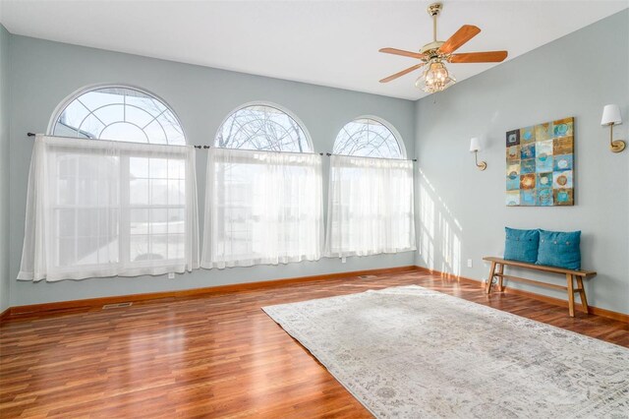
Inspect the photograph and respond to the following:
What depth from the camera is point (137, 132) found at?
424 cm

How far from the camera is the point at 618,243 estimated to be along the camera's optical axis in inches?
133

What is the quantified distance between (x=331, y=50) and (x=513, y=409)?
13.4ft

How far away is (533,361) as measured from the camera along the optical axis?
8.02 feet

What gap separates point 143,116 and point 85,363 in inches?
122

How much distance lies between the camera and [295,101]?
5156 millimetres

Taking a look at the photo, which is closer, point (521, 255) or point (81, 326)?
point (81, 326)

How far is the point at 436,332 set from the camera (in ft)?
9.86

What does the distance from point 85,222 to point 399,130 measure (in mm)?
5255

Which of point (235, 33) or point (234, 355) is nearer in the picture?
point (234, 355)

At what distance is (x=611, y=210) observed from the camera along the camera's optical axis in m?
3.43

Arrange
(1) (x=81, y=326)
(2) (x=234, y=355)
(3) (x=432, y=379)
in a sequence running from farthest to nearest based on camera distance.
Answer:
1. (1) (x=81, y=326)
2. (2) (x=234, y=355)
3. (3) (x=432, y=379)

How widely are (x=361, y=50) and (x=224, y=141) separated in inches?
91.1

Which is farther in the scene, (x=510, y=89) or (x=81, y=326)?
(x=510, y=89)

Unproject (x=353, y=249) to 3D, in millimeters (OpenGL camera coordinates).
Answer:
(681, -698, -5531)

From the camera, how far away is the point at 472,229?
503 centimetres

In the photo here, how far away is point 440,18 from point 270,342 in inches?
146

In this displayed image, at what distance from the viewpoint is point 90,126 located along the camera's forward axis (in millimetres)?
4039

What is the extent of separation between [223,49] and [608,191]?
15.8ft

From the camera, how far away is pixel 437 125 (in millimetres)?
5684

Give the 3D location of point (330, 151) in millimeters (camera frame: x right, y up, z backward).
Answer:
(279, 991, -5434)

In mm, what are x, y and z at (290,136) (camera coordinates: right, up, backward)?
(-399, 1214, -5227)

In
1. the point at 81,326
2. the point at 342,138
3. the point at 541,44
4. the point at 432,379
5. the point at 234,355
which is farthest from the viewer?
the point at 342,138
